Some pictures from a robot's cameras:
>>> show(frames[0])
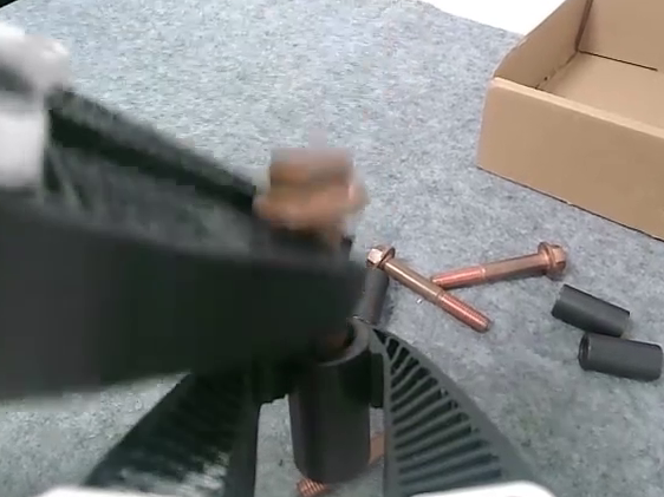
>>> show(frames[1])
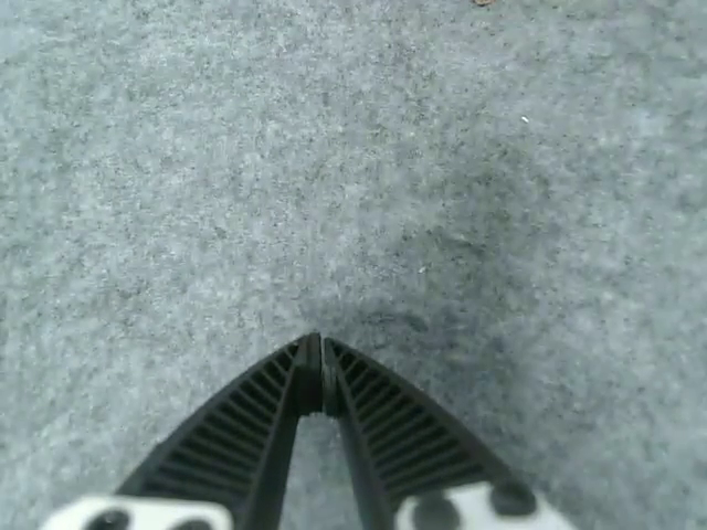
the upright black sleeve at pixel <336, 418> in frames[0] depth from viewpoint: 12.4 cm
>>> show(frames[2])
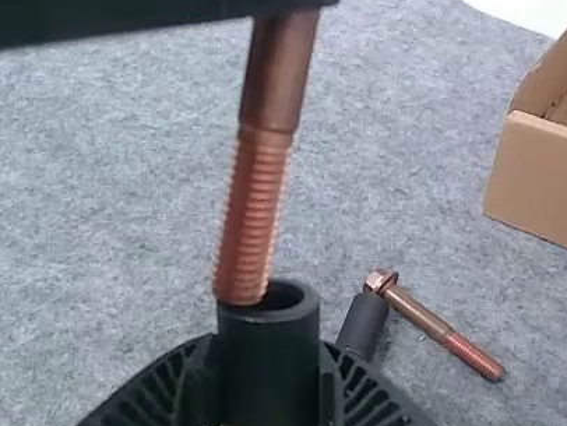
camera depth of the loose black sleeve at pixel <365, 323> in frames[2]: 28.2 cm
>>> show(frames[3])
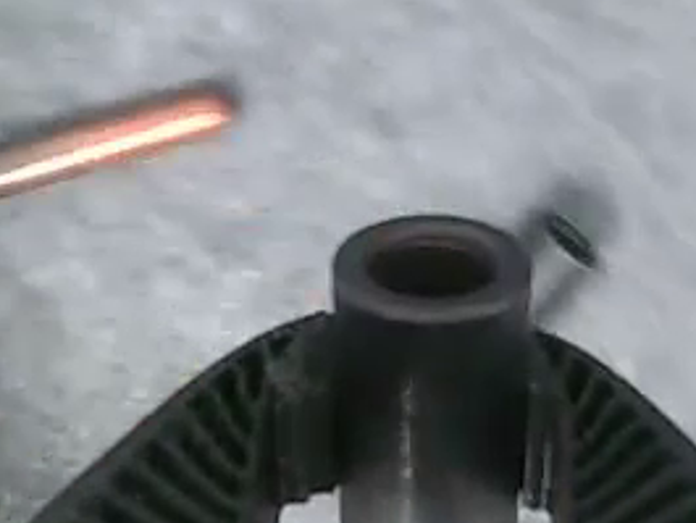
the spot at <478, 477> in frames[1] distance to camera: 8.1 cm
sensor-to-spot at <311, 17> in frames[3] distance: 23.3 cm
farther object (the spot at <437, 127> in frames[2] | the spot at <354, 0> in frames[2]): The spot at <354, 0> in frames[2]
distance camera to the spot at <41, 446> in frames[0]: 25.6 cm
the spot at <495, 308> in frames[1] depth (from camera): 16.3 cm
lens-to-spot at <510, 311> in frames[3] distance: 11.1 cm
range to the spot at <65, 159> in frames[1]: 18.1 cm
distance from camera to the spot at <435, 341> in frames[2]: 29.2 cm
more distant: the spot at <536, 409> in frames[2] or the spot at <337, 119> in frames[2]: The spot at <337, 119> in frames[2]
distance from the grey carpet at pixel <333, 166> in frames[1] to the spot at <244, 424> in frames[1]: 10.6 cm
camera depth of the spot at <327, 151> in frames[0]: 38.5 cm
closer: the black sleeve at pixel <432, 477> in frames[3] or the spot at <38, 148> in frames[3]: The black sleeve at pixel <432, 477> in frames[3]
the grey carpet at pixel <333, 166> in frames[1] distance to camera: 18.0 cm
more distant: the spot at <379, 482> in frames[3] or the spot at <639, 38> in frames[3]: The spot at <639, 38> in frames[3]
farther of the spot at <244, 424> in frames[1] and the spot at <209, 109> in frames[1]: The spot at <209, 109> in frames[1]
